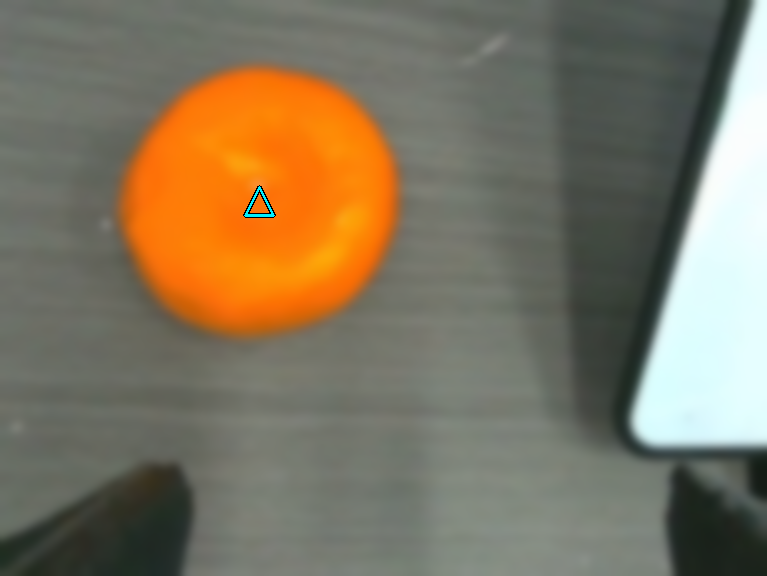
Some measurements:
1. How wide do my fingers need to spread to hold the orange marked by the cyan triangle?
Probably around 8.0 cm.
